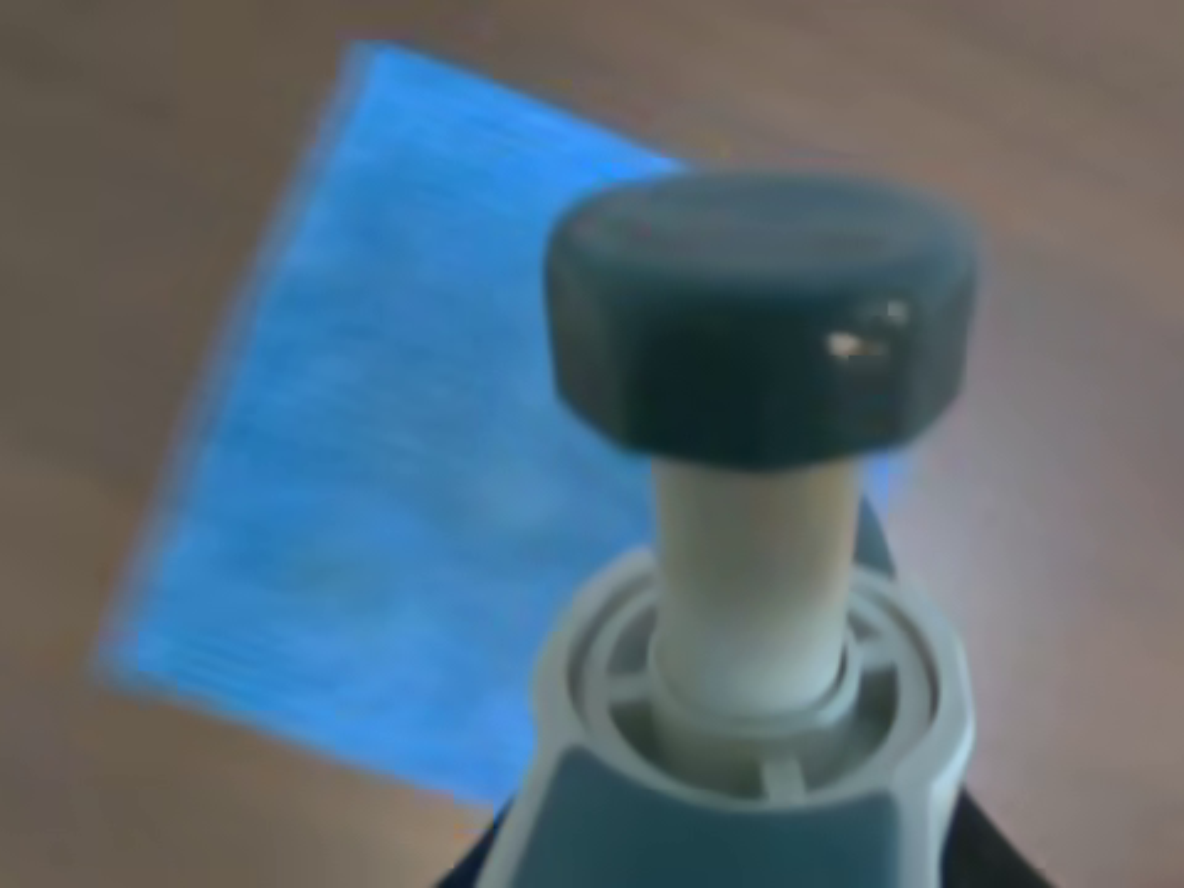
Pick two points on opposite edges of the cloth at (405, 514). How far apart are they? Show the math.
Physical size ≈ 30.1 cm
Edges: (313, 743), (568, 117)
Size in the image = √((568 - 313)² + (743 - 117)²) = 676 px
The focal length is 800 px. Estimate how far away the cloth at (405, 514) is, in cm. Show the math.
Depth = focal length × physical size / size in the image = 800 × 30.1 / 676 = 35.6 cm
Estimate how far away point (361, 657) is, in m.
0.35
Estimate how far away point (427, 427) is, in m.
0.35
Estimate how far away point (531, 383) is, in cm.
35.6
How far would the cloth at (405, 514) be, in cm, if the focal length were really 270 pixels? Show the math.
Depth = focal length × physical size / size in the image = 270 × 30.1 / 676 = 12.0 cm
